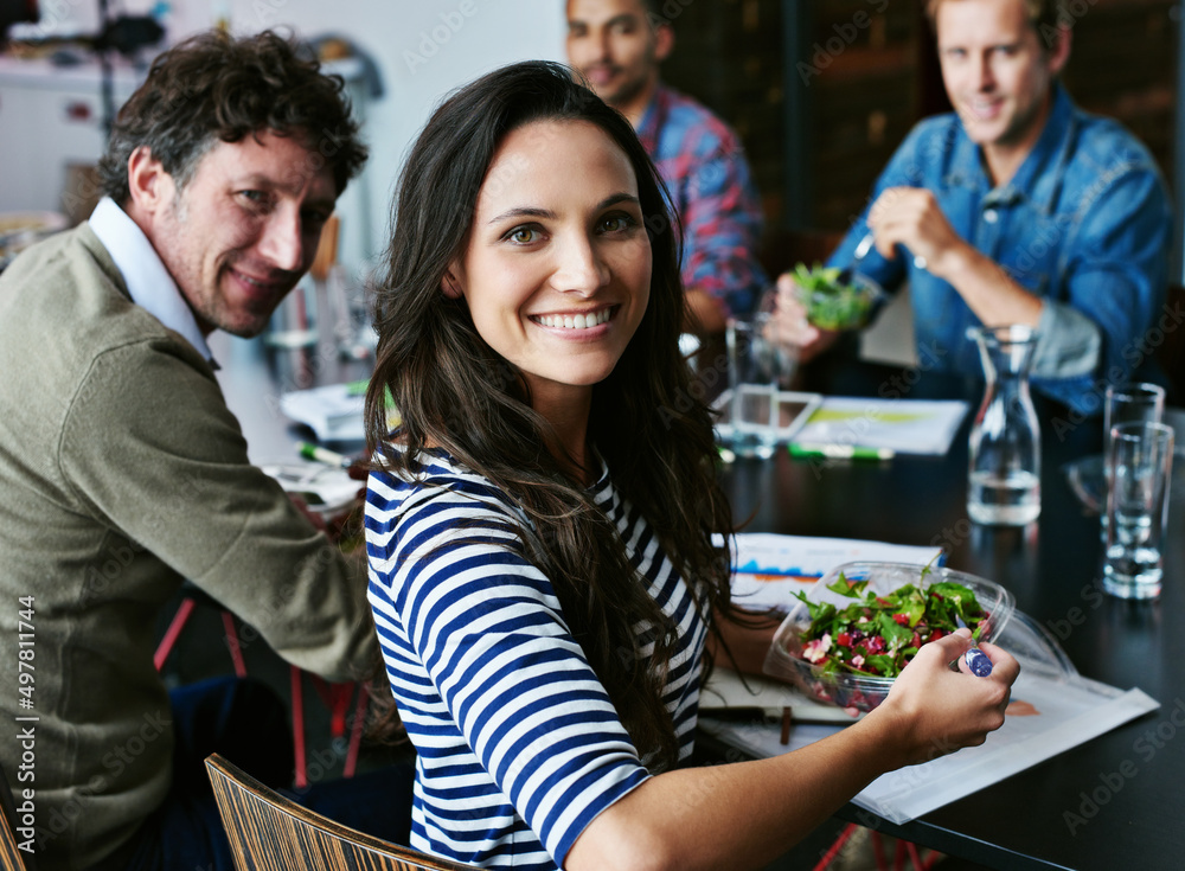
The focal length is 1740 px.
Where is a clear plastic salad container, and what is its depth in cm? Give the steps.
Position in the image: (878, 584)
Endpoints: (767, 672), (994, 582)
Size in pixels = √((994 - 767)² + (672 - 582)²) = 244 px
Actual size ≈ 19.7 cm
Distance = focal length × actual size / size in pixels = 1740 × 19.7 / 244 = 140.5 cm
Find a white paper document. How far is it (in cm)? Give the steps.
Position in the image: (971, 766)
Endpoints: (700, 727), (1159, 705)
Size in pixels = √((1159 - 700)² + (727 - 705)²) = 460 px
Actual size ≈ 35.7 cm
Distance = focal length × actual size / size in pixels = 1740 × 35.7 / 460 = 135.0 cm
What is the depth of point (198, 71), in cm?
174.1
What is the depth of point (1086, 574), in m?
1.603
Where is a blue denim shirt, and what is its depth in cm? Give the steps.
Position in the image: (1043, 247)
Endpoints: (891, 161), (1159, 313)
Size in pixels = √((1159 - 891)² + (313 - 161)²) = 308 px
Actual size ≈ 43.7 cm
Distance = focal length × actual size / size in pixels = 1740 × 43.7 / 308 = 246.9 cm
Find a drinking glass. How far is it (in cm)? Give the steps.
Position in the image: (1137, 507)
Endpoints: (1131, 597), (1142, 422)
Size in pixels = √((1142 - 1131)² + (597 - 422)²) = 175 px
Actual size ≈ 15.8 cm
Distance = focal length × actual size / size in pixels = 1740 × 15.8 / 175 = 157.1 cm
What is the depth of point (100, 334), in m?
1.532
